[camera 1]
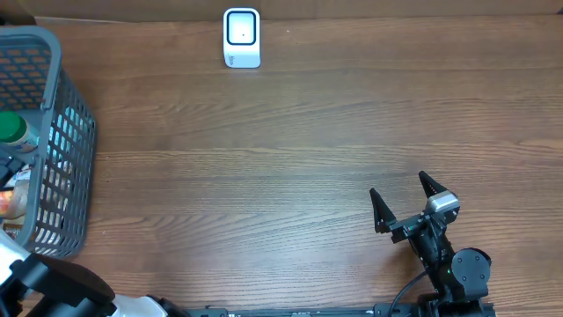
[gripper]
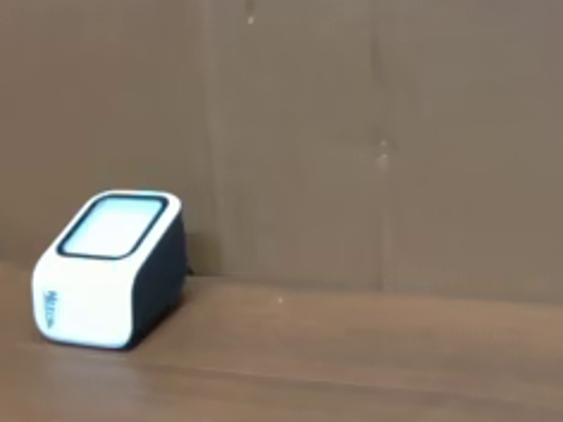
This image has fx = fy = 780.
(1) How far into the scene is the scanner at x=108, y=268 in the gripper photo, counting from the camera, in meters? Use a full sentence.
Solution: Along the camera's viewing axis, the scanner at x=108, y=268 in the gripper photo is 0.58 metres out.
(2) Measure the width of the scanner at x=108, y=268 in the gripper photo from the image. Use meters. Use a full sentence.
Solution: From the image, the width of the scanner at x=108, y=268 in the gripper photo is estimated at 0.13 metres.
